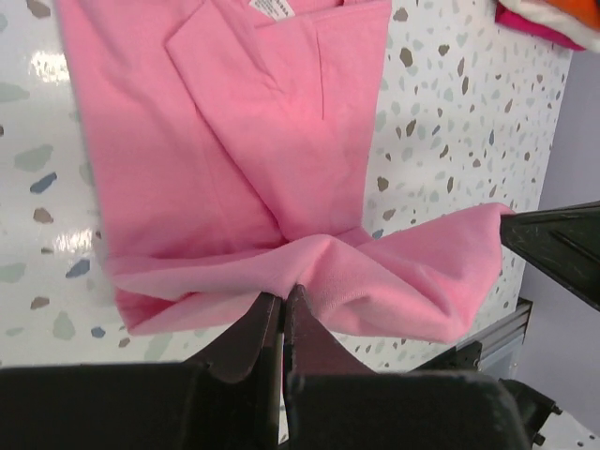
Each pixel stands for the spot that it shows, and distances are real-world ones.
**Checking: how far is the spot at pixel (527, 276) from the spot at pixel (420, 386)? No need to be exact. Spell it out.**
Eight hundred fourteen millimetres.

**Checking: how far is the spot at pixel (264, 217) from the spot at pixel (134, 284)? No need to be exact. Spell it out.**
One hundred seventeen millimetres.

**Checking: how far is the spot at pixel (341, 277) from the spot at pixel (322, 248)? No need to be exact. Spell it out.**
Sixteen millimetres.

